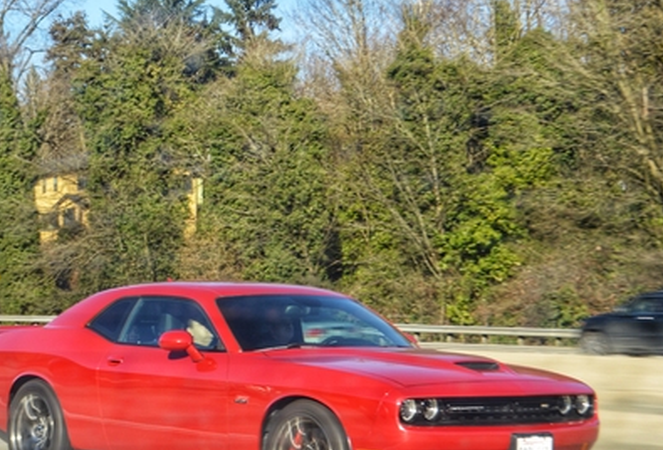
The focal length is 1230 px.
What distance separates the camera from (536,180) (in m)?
38.8

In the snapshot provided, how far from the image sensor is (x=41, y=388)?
888 cm

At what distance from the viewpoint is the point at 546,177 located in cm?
3863

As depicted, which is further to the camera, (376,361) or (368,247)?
(368,247)

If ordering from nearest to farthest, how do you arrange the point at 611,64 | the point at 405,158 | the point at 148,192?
the point at 611,64
the point at 405,158
the point at 148,192

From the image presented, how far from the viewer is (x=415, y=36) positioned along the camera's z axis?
4139 cm

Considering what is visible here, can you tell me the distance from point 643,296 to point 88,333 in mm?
19041

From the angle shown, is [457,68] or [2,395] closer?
[2,395]

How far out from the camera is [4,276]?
50.2m

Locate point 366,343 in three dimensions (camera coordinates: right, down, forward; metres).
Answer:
(0.24, 0.80, 8.29)

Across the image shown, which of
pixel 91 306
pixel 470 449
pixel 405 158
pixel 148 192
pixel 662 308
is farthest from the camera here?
pixel 148 192

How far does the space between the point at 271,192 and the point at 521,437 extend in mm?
35492

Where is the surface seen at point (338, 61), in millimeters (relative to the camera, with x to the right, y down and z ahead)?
(242, -5980, 45074)

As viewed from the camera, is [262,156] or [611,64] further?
[262,156]

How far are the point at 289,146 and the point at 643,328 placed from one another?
19.1m

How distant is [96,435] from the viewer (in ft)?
27.6

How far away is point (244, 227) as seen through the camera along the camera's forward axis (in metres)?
42.7

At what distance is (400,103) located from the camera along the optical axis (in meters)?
40.5

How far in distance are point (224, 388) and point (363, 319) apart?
55.9 inches

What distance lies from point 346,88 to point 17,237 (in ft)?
53.9

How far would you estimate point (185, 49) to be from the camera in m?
57.7

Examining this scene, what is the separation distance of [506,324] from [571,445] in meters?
29.1

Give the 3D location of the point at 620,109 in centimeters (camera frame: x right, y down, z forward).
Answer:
(778, -310, 3339)
